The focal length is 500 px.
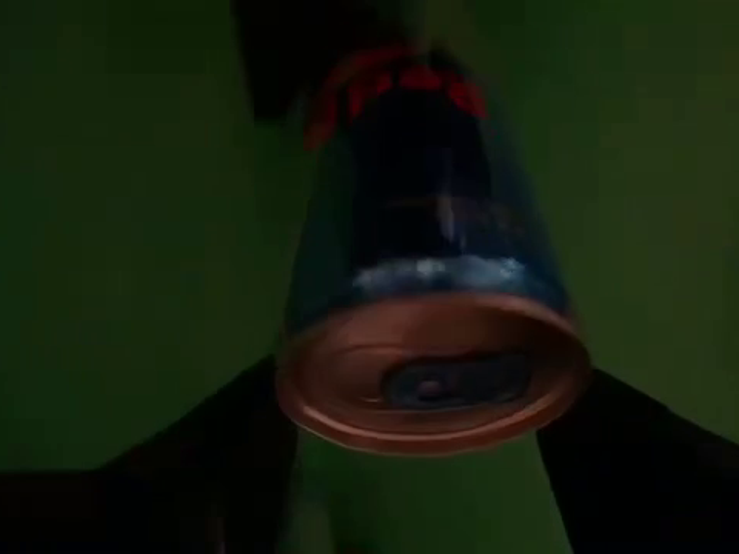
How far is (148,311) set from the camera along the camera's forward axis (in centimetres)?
21.2

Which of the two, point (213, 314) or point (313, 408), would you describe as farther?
point (213, 314)

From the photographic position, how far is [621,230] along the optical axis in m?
0.24

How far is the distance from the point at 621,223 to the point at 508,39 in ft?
0.33

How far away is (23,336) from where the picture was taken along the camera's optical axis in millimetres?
205

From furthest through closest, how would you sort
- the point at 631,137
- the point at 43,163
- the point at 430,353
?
1. the point at 631,137
2. the point at 43,163
3. the point at 430,353

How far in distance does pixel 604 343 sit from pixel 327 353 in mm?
219

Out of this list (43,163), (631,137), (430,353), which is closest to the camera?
(430,353)

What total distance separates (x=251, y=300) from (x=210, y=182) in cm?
5.4

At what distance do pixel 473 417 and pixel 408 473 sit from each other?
0.607 ft

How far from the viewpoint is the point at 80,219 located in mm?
201

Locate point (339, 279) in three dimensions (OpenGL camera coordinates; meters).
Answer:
(-0.004, 0.000, -0.068)

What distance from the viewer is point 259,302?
21.9 cm

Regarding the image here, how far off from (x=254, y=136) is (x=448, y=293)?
16.4cm

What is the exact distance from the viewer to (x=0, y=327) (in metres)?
0.20

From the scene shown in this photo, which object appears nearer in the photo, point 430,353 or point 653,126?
point 430,353

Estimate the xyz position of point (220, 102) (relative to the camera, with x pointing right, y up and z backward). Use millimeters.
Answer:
(-61, 71, -201)

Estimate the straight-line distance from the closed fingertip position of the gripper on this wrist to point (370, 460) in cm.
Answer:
15.1

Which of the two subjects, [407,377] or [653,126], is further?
[653,126]

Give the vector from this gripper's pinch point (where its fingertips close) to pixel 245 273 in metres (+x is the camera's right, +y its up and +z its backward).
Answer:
(-0.062, 0.021, -0.106)

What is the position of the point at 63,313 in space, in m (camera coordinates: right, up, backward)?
(-0.130, -0.015, -0.206)

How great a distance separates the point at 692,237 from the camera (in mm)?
246

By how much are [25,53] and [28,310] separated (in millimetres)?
103

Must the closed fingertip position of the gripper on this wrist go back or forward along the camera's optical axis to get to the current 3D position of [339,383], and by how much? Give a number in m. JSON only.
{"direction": "back", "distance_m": 0.035}

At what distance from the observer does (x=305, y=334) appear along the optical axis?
69 millimetres

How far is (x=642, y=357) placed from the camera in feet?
0.84

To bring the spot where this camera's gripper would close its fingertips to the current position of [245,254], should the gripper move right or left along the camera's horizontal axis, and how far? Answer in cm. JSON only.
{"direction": "left", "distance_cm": 6.1}
